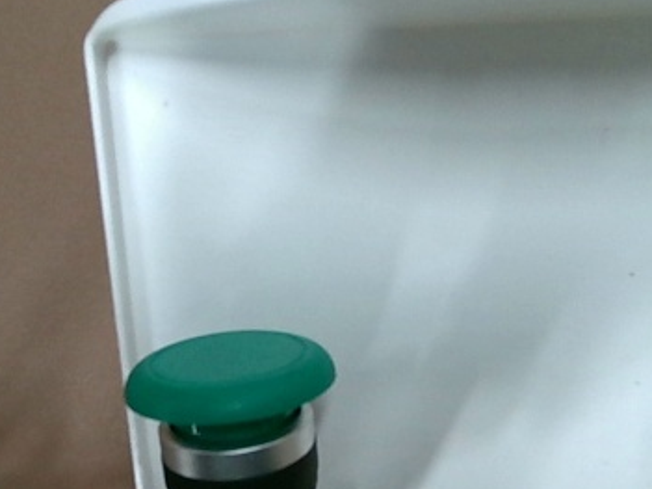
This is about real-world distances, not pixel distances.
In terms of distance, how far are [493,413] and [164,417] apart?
0.11 meters

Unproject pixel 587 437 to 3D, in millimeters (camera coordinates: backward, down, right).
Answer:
(-205, 56, 75)

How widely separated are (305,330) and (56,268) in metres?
0.10

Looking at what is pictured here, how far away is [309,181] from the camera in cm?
19.0

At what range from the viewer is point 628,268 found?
0.636 feet

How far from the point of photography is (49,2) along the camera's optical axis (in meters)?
0.23

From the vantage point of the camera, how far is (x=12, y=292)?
0.823 feet

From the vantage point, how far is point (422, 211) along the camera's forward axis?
0.19 metres

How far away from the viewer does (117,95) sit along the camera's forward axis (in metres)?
0.18

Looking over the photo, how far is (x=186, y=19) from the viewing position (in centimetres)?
14.0

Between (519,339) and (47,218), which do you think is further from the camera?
(47,218)

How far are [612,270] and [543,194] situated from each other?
28 mm

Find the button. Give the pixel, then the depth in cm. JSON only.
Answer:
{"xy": [231, 439], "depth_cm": 12.4}

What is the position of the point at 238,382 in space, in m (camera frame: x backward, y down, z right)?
(-0.126, 0.025, -0.016)

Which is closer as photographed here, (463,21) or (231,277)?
(463,21)

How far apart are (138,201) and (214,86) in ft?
0.12

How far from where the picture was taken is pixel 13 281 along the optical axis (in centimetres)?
25.0

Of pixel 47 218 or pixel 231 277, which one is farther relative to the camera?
pixel 47 218
